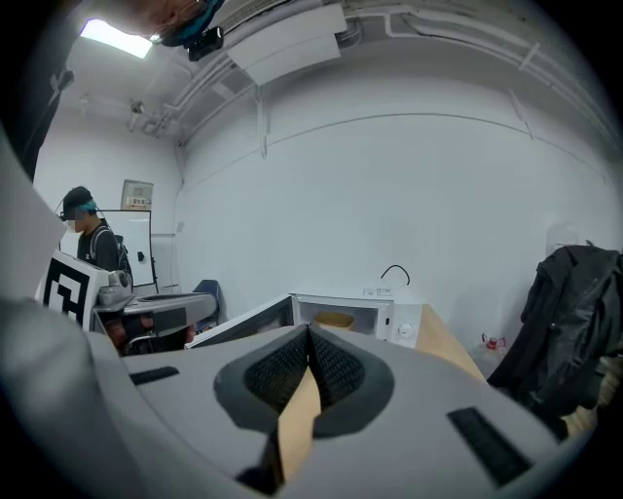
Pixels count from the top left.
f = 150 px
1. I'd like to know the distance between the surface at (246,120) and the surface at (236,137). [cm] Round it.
22cm
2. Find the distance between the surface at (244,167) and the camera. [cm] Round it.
122cm
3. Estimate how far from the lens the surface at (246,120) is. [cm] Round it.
120cm
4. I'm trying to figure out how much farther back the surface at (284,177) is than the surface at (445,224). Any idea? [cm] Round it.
35cm
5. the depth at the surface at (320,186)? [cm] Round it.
100cm
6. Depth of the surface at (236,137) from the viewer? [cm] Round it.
125cm
